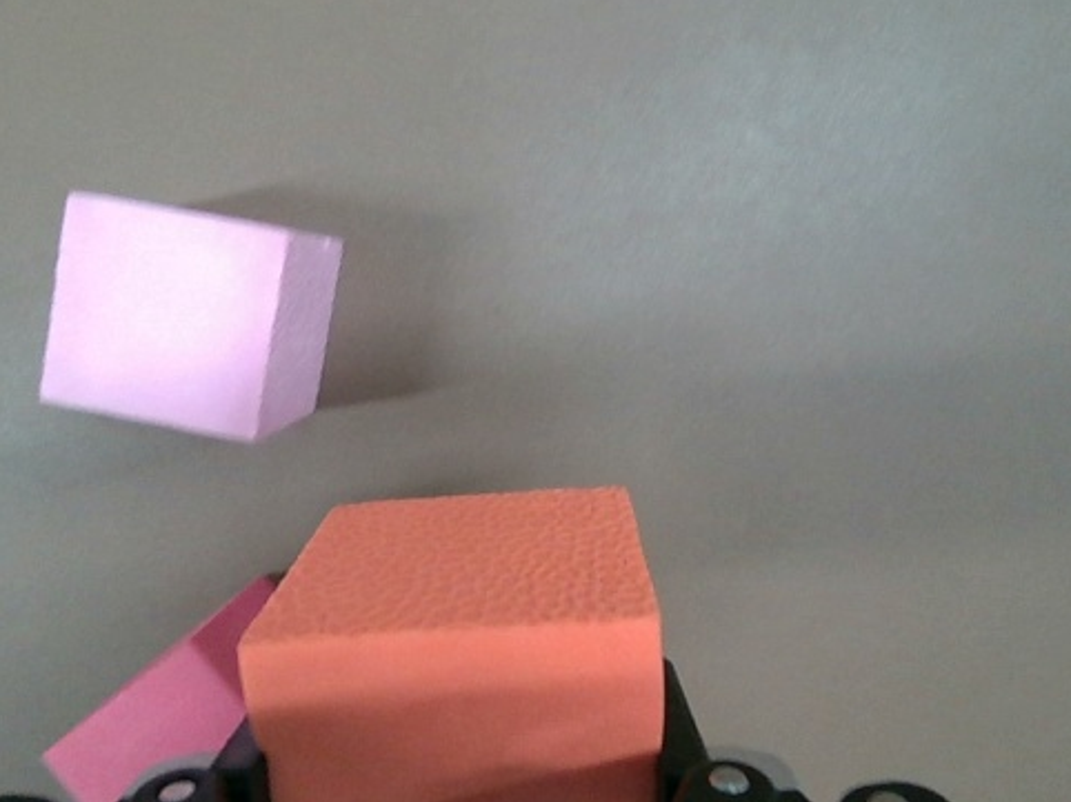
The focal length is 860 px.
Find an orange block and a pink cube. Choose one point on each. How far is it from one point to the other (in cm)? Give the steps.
Orange block: at (452, 660), depth: about 11.9 cm
Pink cube: at (189, 316), depth: about 23.4 cm
Difference across the image: about 10.0 cm
Depth difference = 23.4 - 11.9 = 11.5 cm
Straight-line distance = sqrt(difference across the image^2 + depth difference^2) = sqrt(10.0^2 + 11.5^2) = 15.2 cm
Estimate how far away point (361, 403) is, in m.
0.296
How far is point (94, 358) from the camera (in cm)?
23.7
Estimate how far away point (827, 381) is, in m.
0.288
